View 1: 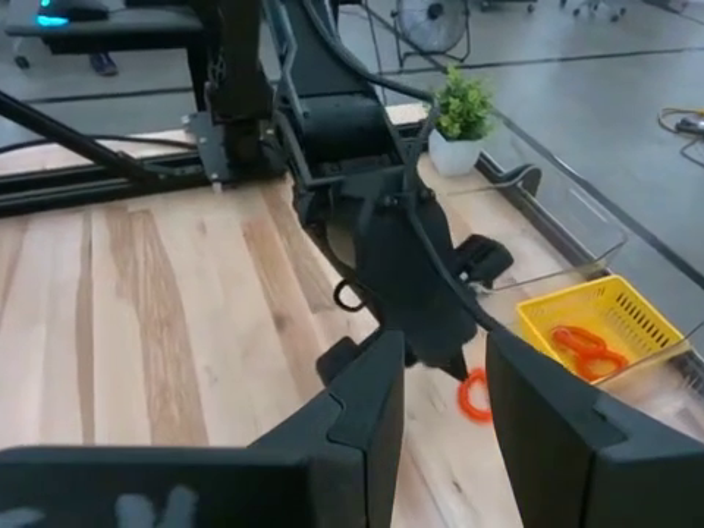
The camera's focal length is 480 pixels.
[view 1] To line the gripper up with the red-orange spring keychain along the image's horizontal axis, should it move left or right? right
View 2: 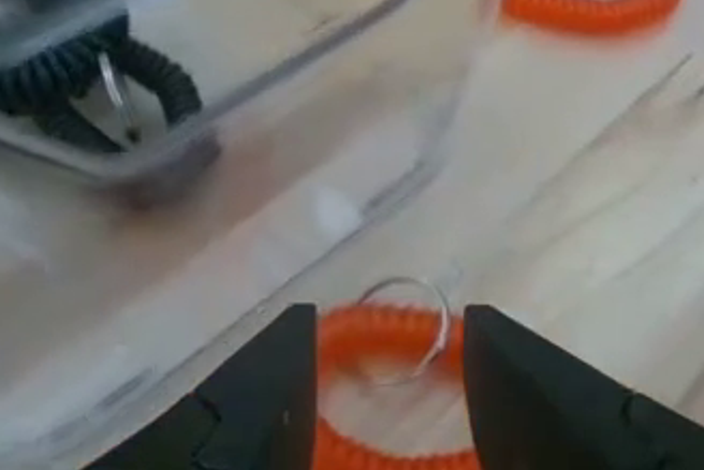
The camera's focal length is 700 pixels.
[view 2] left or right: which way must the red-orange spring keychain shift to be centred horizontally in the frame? left
